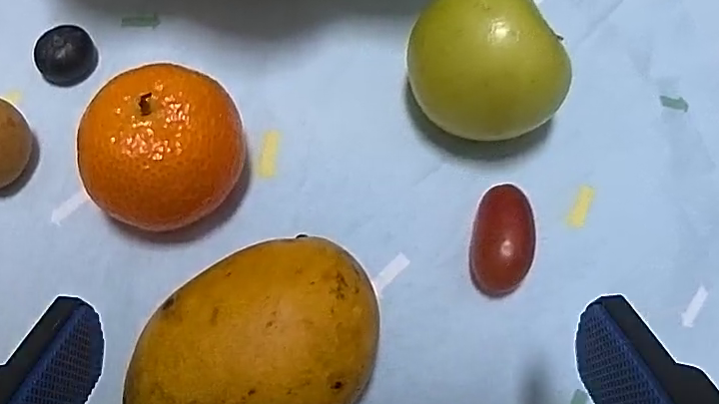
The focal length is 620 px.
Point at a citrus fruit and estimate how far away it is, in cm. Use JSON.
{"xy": [160, 139], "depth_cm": 15.0}
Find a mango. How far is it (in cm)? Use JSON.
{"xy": [255, 360], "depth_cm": 12.4}
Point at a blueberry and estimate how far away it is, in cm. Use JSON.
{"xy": [66, 54], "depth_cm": 19.0}
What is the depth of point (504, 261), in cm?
15.9
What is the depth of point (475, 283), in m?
0.166
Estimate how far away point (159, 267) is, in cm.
16.6
